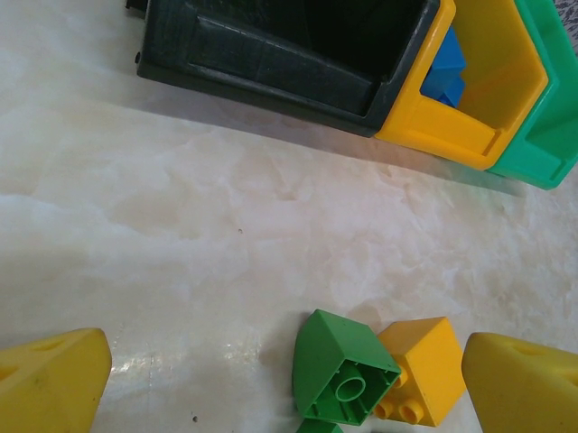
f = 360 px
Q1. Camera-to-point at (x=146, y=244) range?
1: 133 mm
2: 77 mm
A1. 1: 133 mm

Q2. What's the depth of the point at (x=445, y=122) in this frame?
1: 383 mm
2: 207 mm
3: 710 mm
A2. 2: 207 mm

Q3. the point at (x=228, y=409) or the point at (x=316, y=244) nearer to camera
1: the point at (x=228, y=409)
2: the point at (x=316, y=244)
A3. 1: the point at (x=228, y=409)

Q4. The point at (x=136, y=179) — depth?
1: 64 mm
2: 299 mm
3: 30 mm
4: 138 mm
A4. 4: 138 mm

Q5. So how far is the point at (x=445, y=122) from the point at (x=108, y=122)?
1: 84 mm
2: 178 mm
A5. 2: 178 mm

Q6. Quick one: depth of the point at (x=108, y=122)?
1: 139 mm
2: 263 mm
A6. 1: 139 mm

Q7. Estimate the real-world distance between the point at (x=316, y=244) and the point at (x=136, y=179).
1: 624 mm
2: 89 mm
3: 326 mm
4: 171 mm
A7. 2: 89 mm

